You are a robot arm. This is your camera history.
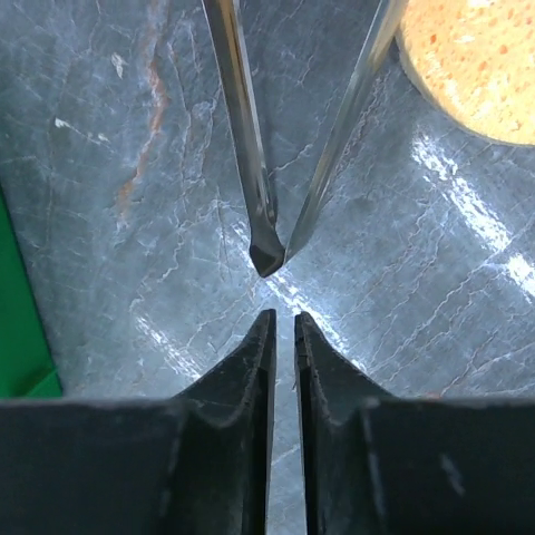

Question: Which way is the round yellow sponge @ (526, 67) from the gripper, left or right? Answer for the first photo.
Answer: right

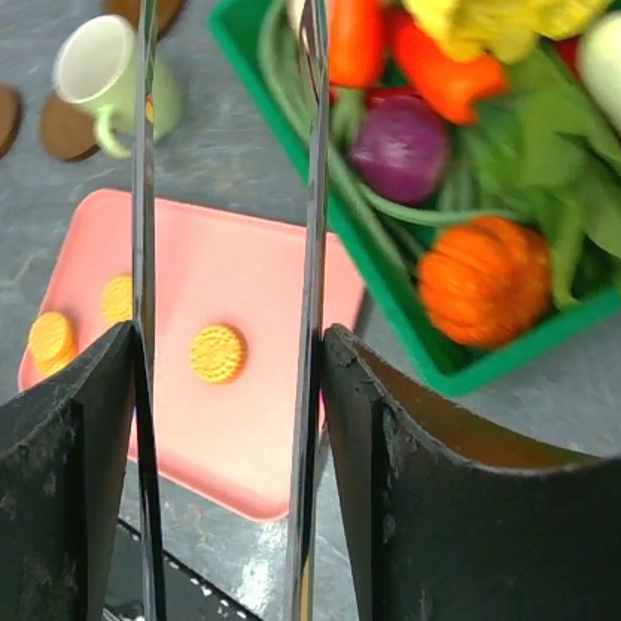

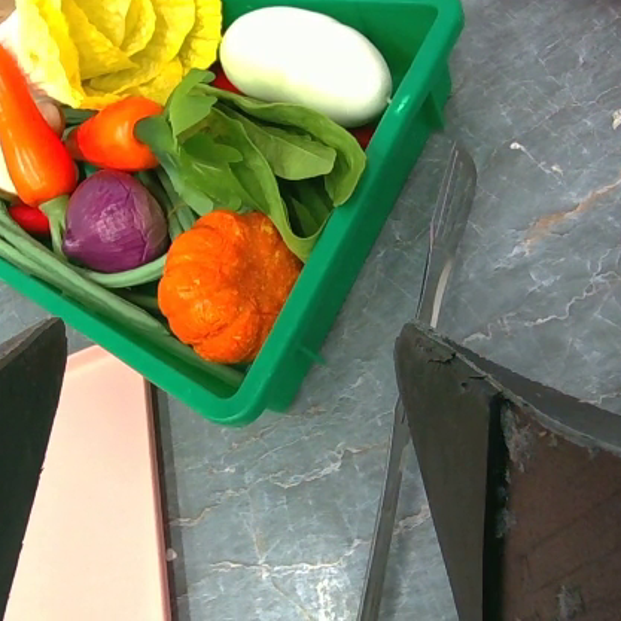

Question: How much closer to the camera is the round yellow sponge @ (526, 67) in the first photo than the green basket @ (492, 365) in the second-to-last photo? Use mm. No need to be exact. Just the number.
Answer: 179

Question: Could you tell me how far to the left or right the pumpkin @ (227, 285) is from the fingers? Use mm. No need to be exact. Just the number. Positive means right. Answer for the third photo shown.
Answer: -1

